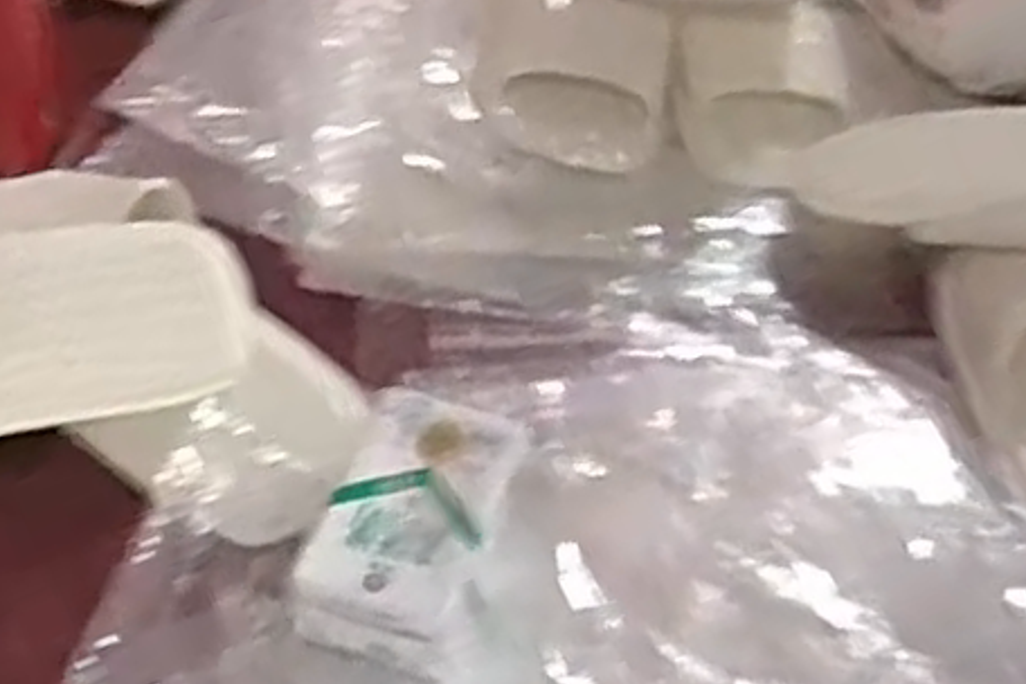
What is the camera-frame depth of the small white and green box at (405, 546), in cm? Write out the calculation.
Edges: (459, 403), (344, 652)
True size parallel to the image plane ≈ 11.2 cm
Apparent size = sqrt((459 - 344)^2 + (652 - 403)^2) = 274 px
Focal length ≈ 1500 px
Distance = focal length * true size / apparent size = 1500 * 11.2 / 274 = 61.3 cm
